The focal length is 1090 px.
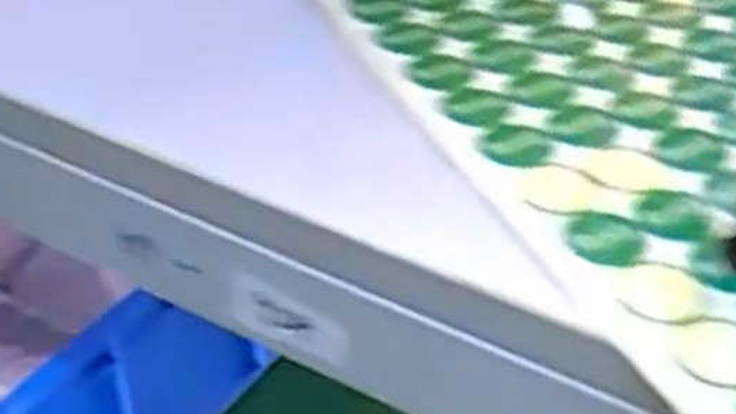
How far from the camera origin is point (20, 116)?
13.17 inches

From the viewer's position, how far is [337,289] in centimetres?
29.4

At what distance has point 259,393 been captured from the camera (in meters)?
0.861

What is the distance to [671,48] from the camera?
0.355 m

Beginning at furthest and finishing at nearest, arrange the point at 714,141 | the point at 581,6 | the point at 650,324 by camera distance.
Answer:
the point at 581,6, the point at 714,141, the point at 650,324

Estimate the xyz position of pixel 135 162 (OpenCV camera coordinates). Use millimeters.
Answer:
(-65, -13, 314)

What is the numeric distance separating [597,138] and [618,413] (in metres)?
0.088

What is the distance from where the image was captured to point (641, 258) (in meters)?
0.272

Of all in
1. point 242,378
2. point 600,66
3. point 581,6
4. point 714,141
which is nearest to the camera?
point 714,141

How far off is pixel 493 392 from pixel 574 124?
86 millimetres

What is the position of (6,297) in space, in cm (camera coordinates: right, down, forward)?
(-28.4, 7.1, 88.6)

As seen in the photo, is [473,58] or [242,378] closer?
[473,58]

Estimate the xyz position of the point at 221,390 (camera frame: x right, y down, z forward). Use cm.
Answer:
(-11.0, 13.9, 83.8)

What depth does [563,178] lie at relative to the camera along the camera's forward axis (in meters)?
0.300

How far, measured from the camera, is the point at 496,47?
0.357m

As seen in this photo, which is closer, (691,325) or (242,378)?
(691,325)

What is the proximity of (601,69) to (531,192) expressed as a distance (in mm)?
72

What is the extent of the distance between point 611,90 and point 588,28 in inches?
1.63

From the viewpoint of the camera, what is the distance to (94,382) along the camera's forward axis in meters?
0.716

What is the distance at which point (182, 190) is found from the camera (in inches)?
12.18

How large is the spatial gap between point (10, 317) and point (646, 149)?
0.673m

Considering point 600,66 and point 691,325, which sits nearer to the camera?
point 691,325

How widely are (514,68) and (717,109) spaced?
6.5 centimetres
